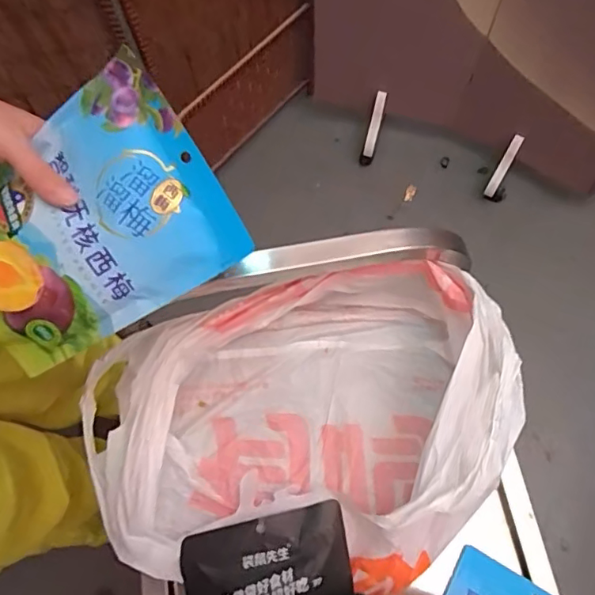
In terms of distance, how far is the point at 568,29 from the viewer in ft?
3.66

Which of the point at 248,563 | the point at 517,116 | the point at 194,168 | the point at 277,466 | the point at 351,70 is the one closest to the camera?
the point at 194,168

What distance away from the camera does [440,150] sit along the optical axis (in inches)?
63.05

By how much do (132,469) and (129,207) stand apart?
0.26m

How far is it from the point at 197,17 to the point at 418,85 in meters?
0.65

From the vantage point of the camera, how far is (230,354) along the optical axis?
2.011 feet

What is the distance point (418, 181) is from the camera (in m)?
1.59

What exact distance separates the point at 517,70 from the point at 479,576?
3.918ft

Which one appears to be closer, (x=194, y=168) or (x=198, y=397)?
(x=194, y=168)

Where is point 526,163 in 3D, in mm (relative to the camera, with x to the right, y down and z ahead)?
(668, -390, 1475)

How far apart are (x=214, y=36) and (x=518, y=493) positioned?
1.07m

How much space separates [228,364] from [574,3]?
106.1cm

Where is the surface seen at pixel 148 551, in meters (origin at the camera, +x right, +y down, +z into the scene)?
(-0.137, 0.237, 0.508)

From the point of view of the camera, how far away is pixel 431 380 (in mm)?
594

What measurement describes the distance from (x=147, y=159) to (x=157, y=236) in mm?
53

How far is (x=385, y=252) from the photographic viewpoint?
50.6 centimetres

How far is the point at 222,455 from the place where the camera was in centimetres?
57.7

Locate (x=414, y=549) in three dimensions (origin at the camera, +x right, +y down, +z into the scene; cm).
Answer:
(11.5, 24.4, 50.5)

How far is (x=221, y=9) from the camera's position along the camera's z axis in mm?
1140

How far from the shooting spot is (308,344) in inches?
24.28

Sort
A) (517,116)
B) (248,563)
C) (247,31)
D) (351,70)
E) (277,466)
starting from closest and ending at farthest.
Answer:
(248,563), (277,466), (247,31), (517,116), (351,70)

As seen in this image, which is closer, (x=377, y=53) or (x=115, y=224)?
(x=115, y=224)

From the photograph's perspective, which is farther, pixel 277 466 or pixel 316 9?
pixel 316 9
